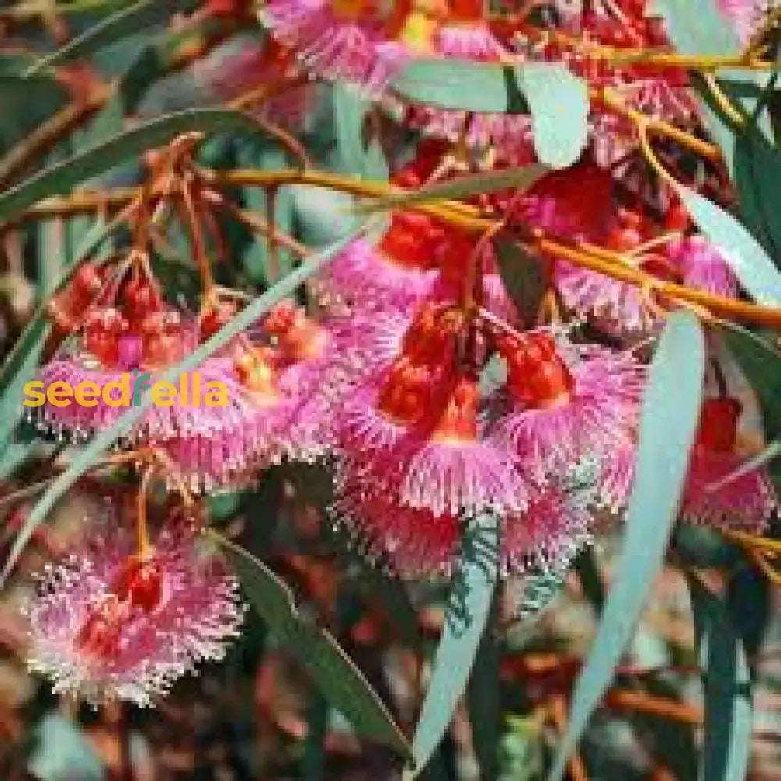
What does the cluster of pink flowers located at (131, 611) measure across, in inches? approx. 1.9 inches
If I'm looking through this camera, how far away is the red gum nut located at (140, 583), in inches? approx. 30.3 inches
